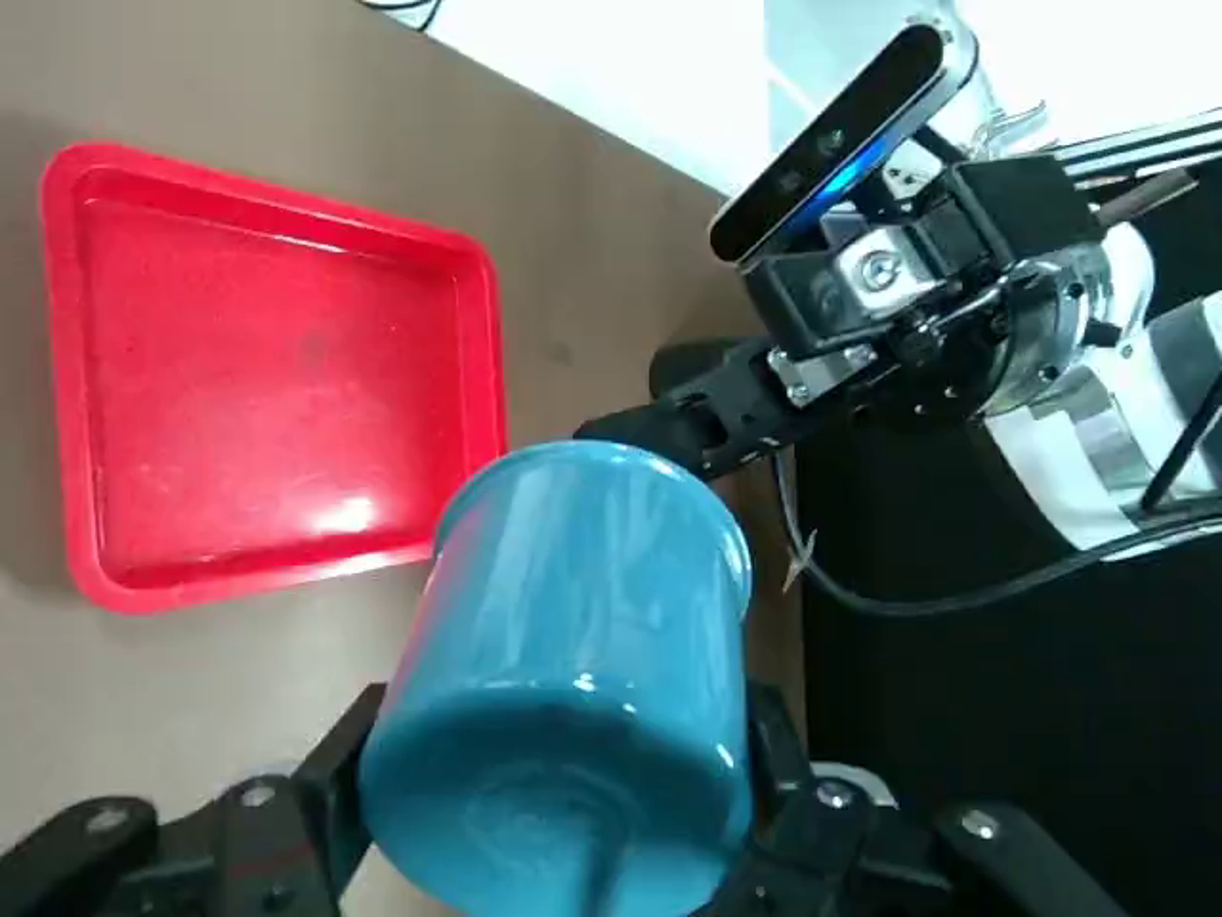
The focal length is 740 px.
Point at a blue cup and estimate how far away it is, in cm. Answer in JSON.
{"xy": [554, 763], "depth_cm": 11.4}
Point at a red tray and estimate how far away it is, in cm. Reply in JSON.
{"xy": [281, 392], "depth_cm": 51.0}
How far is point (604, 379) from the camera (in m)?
0.81
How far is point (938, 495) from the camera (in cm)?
104.3
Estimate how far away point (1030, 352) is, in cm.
25.4
